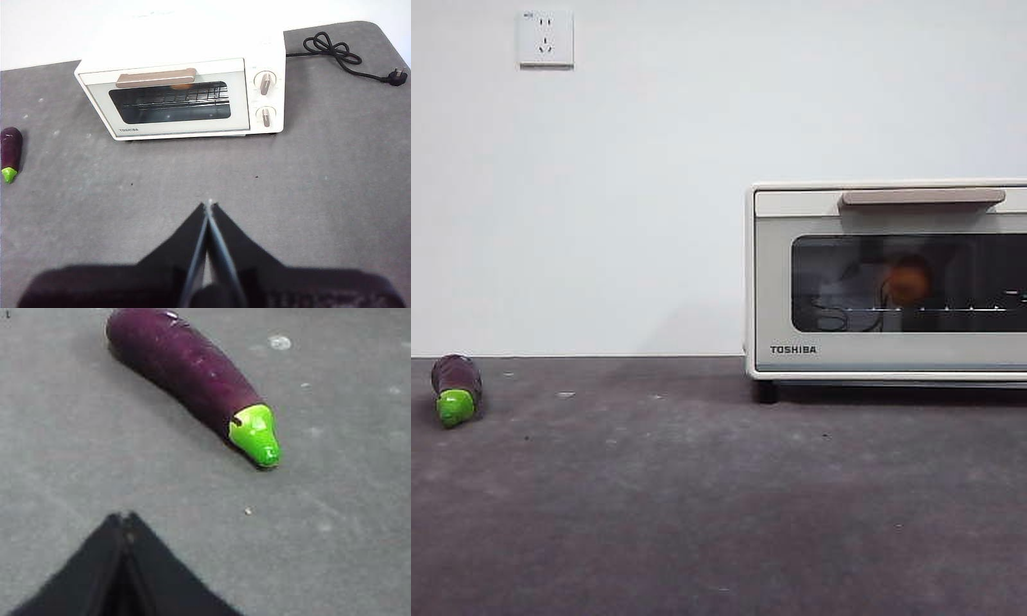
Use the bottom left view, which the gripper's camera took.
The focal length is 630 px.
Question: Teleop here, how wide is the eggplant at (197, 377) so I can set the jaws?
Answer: approximately 4.0 cm

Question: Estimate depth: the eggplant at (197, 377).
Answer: approximately 36.5 cm

